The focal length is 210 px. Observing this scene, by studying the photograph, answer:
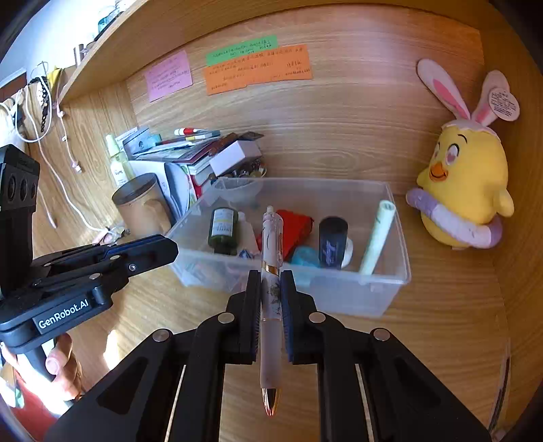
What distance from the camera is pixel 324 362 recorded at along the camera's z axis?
5.5 cm

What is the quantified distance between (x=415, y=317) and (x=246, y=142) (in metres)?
0.37

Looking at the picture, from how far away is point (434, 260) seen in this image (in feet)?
0.71

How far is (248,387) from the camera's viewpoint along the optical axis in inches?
6.11

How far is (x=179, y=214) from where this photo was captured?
37.1 cm

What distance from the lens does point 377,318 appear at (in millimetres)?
186

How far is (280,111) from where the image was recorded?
33.5cm

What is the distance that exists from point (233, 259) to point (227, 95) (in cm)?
32.6

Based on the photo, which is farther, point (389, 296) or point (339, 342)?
point (389, 296)

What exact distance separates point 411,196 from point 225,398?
0.33 m

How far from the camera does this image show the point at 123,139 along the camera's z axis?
40.9cm

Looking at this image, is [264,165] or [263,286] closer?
[263,286]

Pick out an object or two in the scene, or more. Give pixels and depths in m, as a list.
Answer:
- bin (390, 292): 0.153 m
- pen (271, 272): 0.124 m

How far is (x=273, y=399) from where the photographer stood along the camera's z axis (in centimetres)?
7.7

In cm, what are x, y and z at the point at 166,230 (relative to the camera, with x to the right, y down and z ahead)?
(-15.9, 0.7, 30.5)

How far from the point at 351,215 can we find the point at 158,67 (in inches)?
20.12

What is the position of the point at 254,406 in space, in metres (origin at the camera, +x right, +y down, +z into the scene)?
(-0.012, 0.164, 0.139)

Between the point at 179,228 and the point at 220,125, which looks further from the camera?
the point at 220,125
